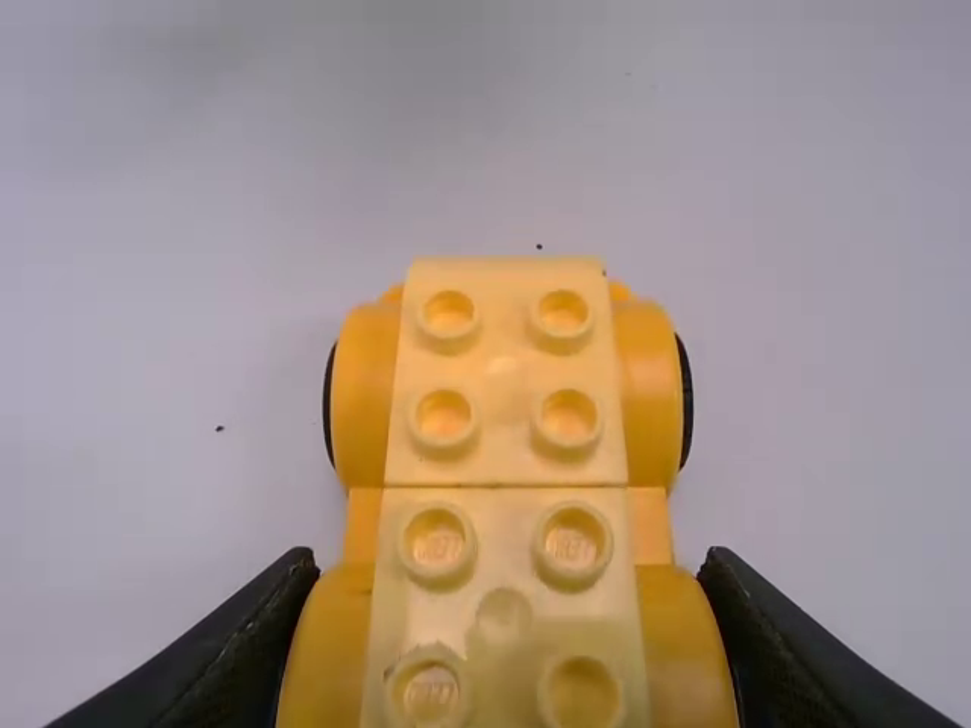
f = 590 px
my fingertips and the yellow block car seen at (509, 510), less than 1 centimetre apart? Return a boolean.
False
